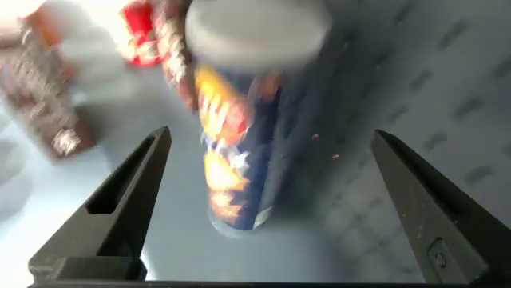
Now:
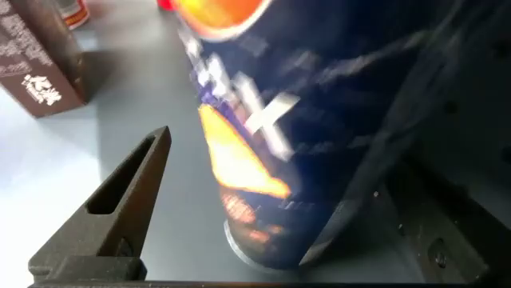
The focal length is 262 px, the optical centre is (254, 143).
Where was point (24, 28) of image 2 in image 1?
[63, 105]
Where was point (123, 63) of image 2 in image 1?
[112, 112]
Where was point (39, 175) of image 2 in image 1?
[75, 202]
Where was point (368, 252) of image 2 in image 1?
[295, 212]
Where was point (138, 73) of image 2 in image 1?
[126, 119]
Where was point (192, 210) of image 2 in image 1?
[190, 206]
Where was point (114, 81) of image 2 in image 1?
[109, 127]
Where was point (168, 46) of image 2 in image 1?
[144, 96]
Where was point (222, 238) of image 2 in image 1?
[212, 220]
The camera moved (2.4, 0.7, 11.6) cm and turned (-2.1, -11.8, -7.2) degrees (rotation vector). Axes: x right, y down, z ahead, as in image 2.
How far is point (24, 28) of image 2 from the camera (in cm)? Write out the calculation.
Match in image 1: (63, 105)
Lens distortion: small
With the camera's turn undone = (63, 105) rotated by (2.1, 11.8, 7.2) degrees = (141, 82)
Shift in x = 141 - 24 = 117 px
Pixels from centre = 141 - 254 = -113 px
Depth = (focal length * move right - pixels from centre * move ahead) / shift = (262 * 2.4 - (-113) * 11.6) / 117 = (628.8 - (-1310.8)) / 117 = 1939.6 / 117 = 16.6 cm
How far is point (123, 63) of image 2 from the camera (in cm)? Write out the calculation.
Match in image 1: (112, 112)
Lens distortion: small
With the camera's turn undone = (112, 112) rotated by (2.1, 11.8, 7.2) degrees = (180, 92)
Shift in x = 180 - 123 = 57 px
Pixels from centre = 180 - 254 = -74 px
Depth = (focal length * move right - pixels from centre * move ahead) / shift = (262 * 2.4 - (-74) * 11.6) / 57 = (628.8 - (-858.4)) / 57 = 1487.2 / 57 = 26.1 cm
